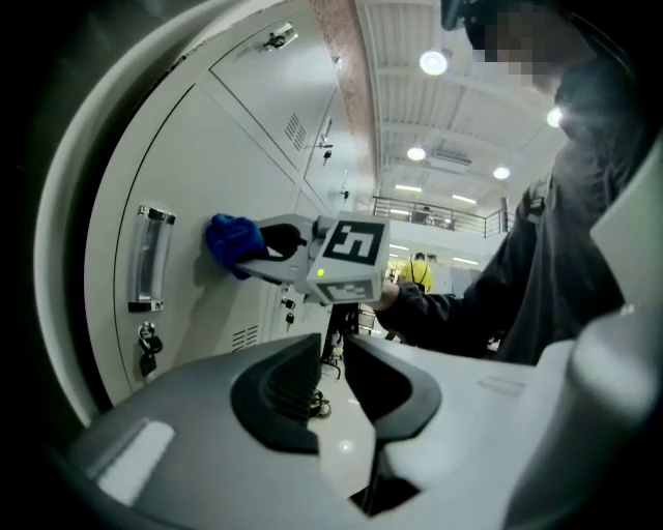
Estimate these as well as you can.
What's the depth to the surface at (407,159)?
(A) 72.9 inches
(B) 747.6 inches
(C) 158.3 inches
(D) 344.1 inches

(C)

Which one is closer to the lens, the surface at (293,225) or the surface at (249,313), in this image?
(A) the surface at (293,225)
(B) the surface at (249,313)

(A)

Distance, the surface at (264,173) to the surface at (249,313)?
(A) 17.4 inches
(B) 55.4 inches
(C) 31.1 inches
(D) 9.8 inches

(D)

